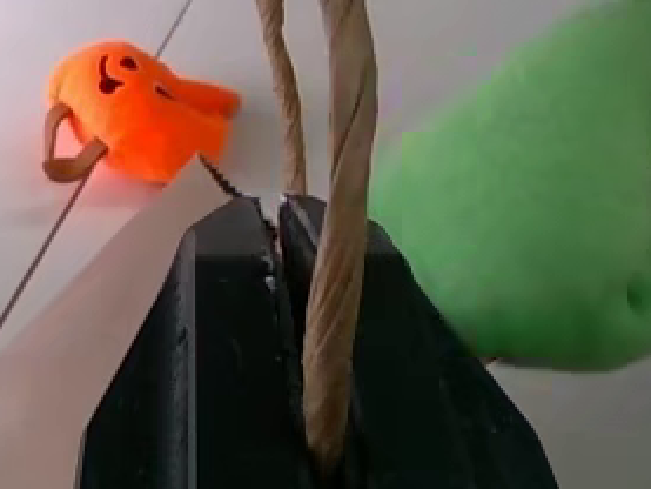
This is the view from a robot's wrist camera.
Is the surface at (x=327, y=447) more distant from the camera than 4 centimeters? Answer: yes
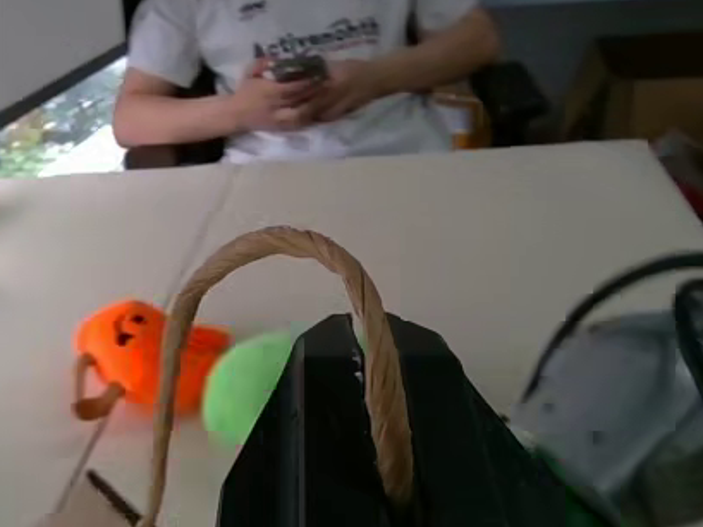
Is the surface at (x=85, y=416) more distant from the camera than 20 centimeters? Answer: yes
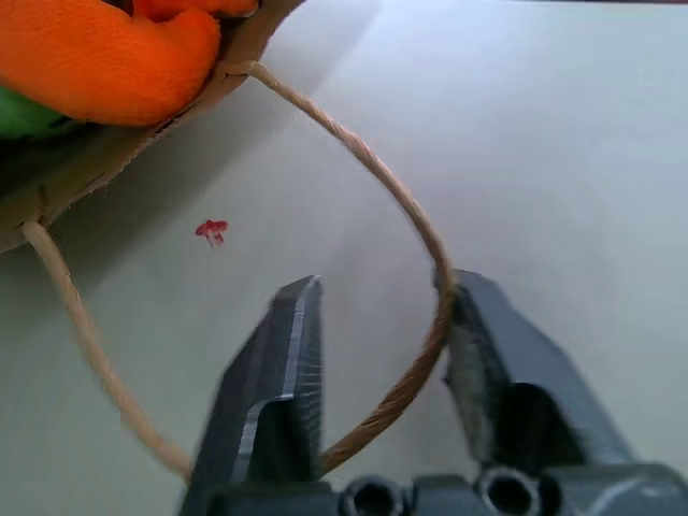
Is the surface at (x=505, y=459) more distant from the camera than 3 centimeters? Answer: yes
